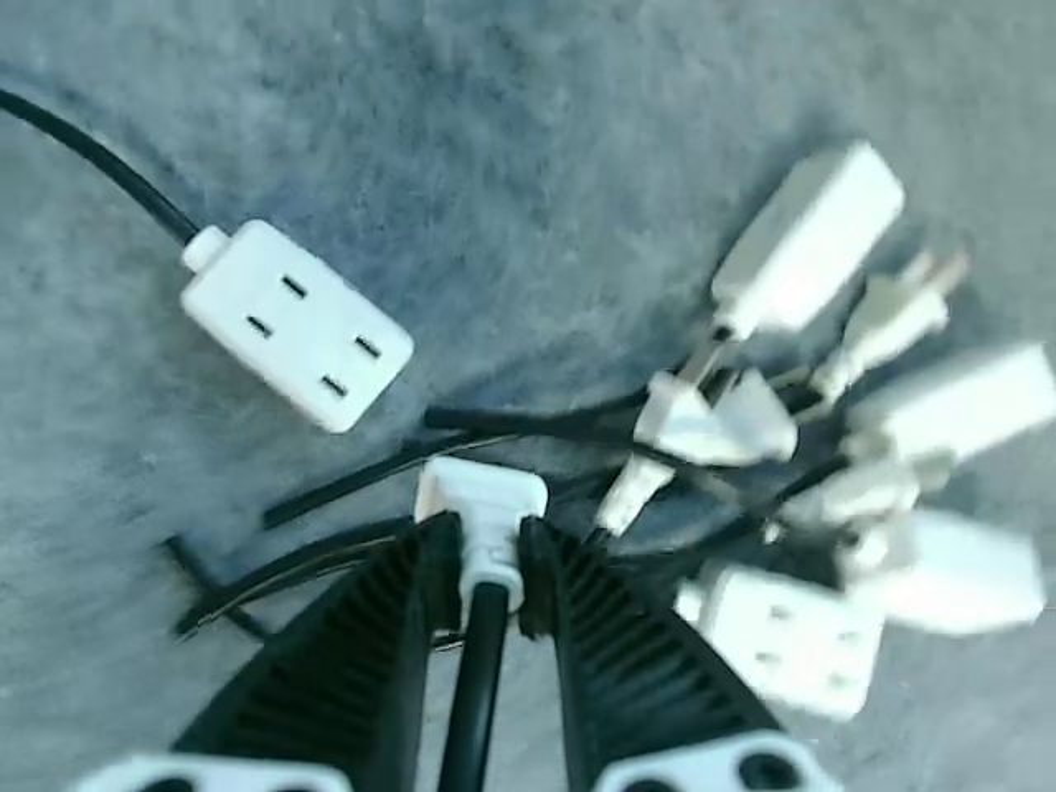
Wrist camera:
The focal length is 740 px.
Operator: Check the length of the outlet socket @ (299, 324).
Robot: 0.056 metres
Operator: Tell me the width of the outlet socket @ (299, 324) in the real world.
Robot: 0.029 metres
Operator: How far away does the outlet socket @ (299, 324) sit from the point where this was shot?
Robot: 0.174 metres
Operator: What is the depth value of the white plug @ (480, 504)?
Robot: 0.137 metres
Operator: Distance, the white plug @ (480, 504) to the outlet socket @ (299, 324)?
Robot: 0.070 metres
